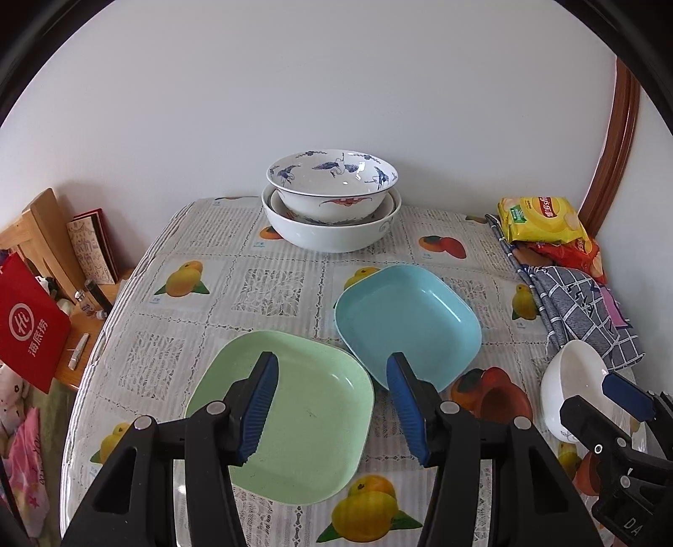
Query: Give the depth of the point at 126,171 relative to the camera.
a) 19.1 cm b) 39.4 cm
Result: b
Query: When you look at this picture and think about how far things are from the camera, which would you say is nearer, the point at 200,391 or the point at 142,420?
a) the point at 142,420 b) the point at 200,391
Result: a
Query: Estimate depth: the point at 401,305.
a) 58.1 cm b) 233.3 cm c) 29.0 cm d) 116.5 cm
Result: c
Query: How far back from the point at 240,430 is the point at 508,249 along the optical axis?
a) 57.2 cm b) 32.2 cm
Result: b
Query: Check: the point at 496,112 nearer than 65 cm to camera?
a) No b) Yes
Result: b
